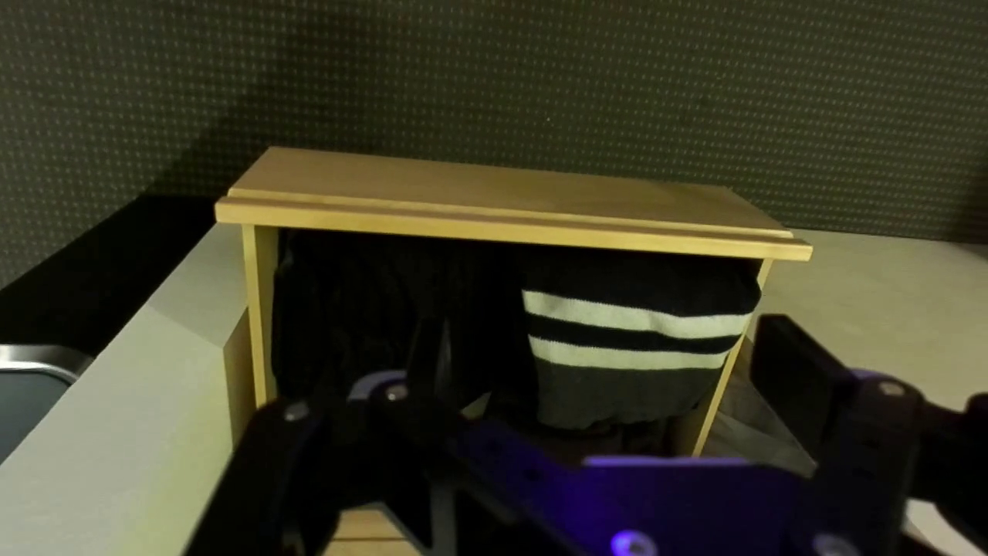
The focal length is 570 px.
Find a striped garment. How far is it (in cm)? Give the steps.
Position in the image: (634, 339)
Edges: (528, 337), (734, 346)
Span in the image = √((734 - 528)² + (346 - 337)²) = 206 px
True span ≈ 24.6 cm
Depth = focal length × true span / span in the image = 570 × 24.6 / 206 = 68.1 cm
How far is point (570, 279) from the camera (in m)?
0.622
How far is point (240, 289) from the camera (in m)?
0.829
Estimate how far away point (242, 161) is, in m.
1.235
